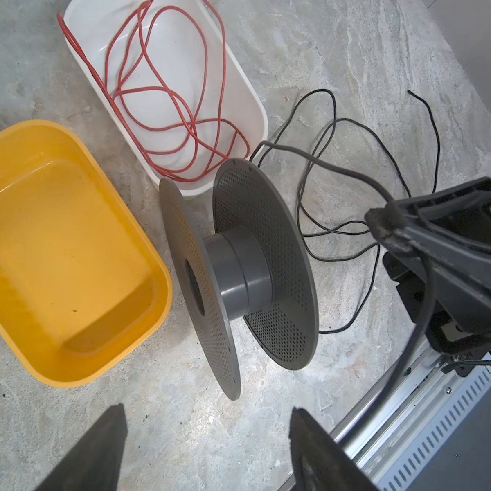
which direction does the grey spool at <242, 272> need to be dragged to reach the yellow bin at <41, 255>, right or left?

left

Is a 80mm forward movement of the gripper going to overshoot the grey spool at <242, 272> with the fingertips?

no

